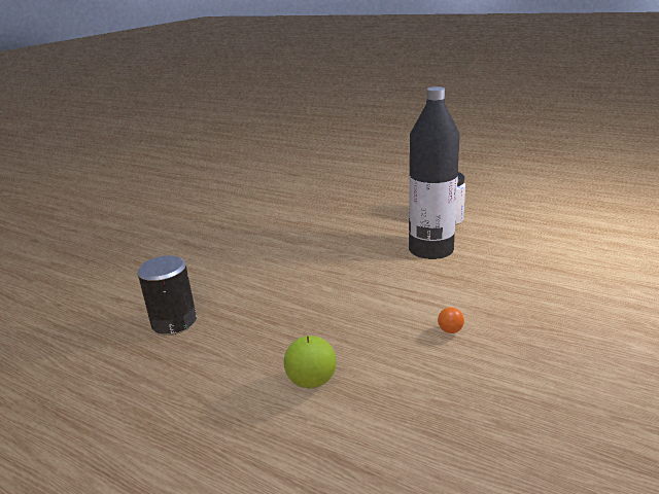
Taking depth into account, what's the distance between the can @ (x=167, y=294) and the bottle @ (x=432, y=179)? About 0.492 m.
What's the distance from my viewpoint to the can @ (x=167, y=294)? About 0.850 m.
Which is the far one, the ball @ (x=451, y=320) or the bottle @ (x=432, y=179)? The bottle.
what is distance of the spot at pixel (x=450, y=165) to the camera About 0.973 m.
For the log: distance between the spot at pixel (x=450, y=165) and the ball @ (x=451, y=320)? About 0.296 m.
Distance of the spot at pixel (x=308, y=345) from the lens? About 0.736 m.
Distance of the spot at pixel (x=185, y=297) from the lens? About 0.875 m.
